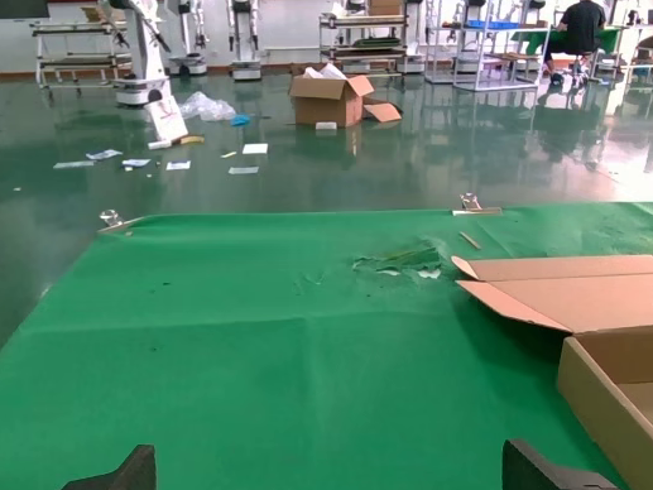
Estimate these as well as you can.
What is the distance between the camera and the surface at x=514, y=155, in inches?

133.5 inches

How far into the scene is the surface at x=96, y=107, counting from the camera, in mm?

4667 millimeters

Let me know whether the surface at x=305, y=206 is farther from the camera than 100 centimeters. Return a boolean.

true

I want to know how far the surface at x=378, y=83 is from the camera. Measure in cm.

526.4 centimeters

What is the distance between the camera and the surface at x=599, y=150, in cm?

352.2 centimeters

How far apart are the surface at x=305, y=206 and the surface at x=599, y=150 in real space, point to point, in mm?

2245 millimeters

